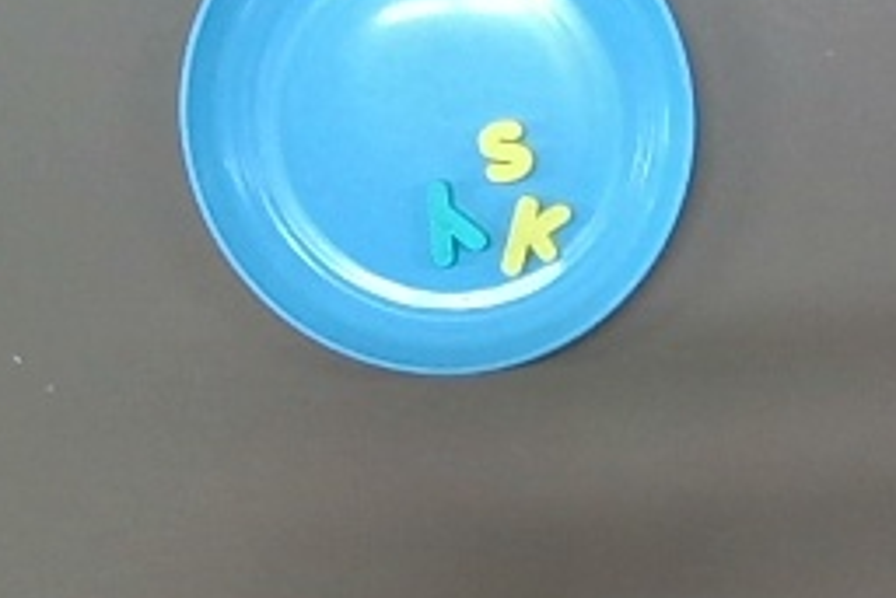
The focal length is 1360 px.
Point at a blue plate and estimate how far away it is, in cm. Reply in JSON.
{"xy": [309, 208], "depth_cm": 54.1}
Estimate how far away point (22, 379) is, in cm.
56.5
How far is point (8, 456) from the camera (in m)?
0.571
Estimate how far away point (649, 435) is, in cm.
56.4
